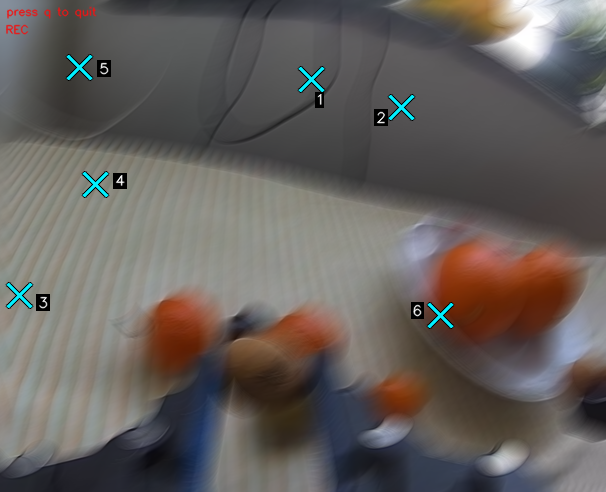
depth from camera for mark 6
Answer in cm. ~23.1 cm
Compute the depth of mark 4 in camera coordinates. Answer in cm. ~27.0 cm
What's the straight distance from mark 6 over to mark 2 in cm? ~32.7 cm
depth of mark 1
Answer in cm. ~43.2 cm
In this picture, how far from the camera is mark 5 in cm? ~38.3 cm
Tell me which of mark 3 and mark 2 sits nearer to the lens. mark 3
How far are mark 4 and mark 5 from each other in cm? ~23.3 cm
